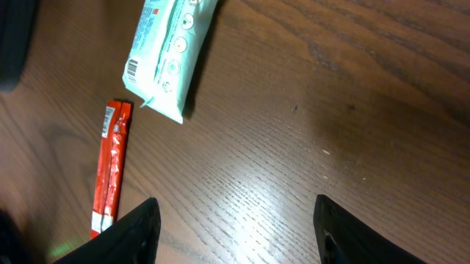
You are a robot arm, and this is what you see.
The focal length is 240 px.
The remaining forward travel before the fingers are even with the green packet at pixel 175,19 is 0.150 m.
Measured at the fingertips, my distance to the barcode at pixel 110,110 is 0.214 m.
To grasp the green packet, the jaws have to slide left.
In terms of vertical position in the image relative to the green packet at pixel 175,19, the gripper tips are further down.
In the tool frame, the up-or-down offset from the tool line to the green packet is 0.074 m up.
